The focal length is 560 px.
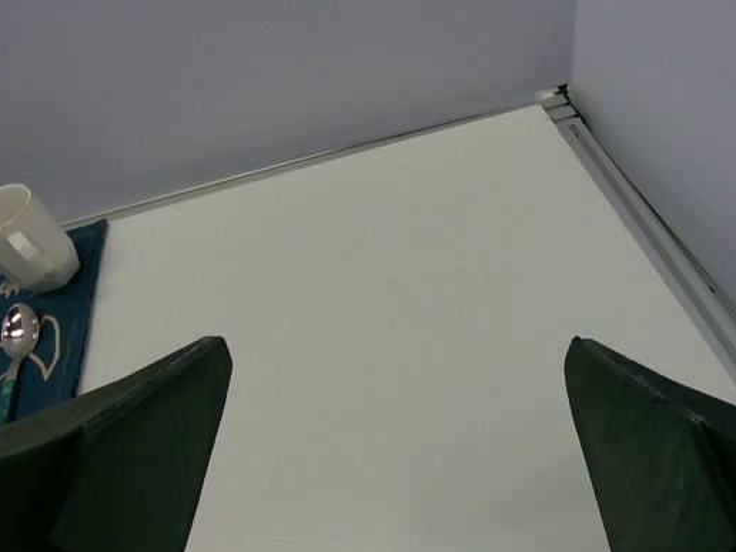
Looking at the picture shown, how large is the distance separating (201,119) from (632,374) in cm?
68.6

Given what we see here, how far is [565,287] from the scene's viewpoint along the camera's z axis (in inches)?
20.97

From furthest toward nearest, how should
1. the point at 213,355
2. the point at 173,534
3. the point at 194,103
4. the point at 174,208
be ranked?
the point at 174,208
the point at 194,103
the point at 213,355
the point at 173,534

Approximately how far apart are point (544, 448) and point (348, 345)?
0.201 m

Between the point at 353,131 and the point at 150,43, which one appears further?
the point at 353,131

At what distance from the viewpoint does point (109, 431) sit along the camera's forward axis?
92 millimetres

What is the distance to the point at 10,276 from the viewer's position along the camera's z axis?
2.122 ft

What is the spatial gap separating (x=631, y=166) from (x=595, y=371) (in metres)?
0.601

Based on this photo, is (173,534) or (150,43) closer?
(173,534)

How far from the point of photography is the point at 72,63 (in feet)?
2.060

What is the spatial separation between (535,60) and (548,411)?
0.477 metres

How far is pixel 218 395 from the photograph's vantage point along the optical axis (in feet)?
0.473

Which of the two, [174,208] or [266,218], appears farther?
[174,208]

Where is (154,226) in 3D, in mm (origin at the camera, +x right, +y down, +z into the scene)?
(-270, -64, 724)

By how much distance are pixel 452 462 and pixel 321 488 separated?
0.108m

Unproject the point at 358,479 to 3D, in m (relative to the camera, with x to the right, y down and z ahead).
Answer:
(-0.007, 0.165, 0.456)

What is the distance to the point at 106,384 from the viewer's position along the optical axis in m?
0.575

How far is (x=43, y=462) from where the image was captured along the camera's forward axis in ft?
0.248

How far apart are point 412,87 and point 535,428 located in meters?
0.463

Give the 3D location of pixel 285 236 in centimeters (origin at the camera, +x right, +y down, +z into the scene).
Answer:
(-9.5, -4.7, 66.2)

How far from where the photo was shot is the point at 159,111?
69.0cm

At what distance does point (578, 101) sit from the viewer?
0.742m

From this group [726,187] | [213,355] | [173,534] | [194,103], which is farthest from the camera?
[194,103]
